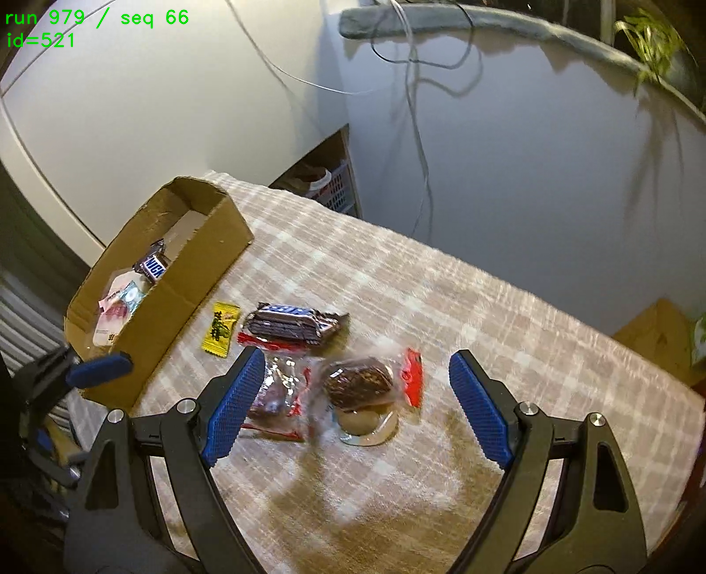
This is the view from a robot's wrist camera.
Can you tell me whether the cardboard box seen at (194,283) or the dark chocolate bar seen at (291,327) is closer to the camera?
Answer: the dark chocolate bar
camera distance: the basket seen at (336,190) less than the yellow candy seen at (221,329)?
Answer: no
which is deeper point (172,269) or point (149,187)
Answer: point (149,187)
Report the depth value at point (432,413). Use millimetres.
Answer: about 163 mm
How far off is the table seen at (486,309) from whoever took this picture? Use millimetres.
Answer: about 194 mm
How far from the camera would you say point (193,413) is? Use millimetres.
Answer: about 65 mm
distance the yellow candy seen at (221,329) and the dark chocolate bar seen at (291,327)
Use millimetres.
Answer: about 79 mm
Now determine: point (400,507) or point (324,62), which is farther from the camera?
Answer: point (324,62)
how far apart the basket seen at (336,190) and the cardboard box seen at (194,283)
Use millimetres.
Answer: about 629 mm
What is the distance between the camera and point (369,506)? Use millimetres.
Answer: about 134 mm
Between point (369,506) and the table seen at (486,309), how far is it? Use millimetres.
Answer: about 168 mm
